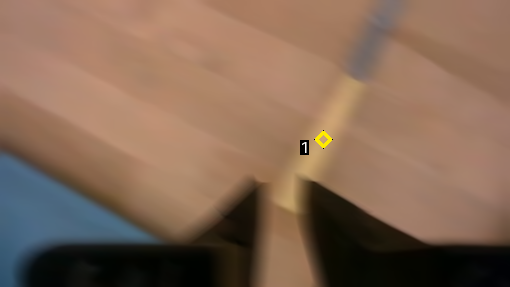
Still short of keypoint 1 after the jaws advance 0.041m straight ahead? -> yes
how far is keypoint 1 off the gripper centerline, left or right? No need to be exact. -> right: 0.04m
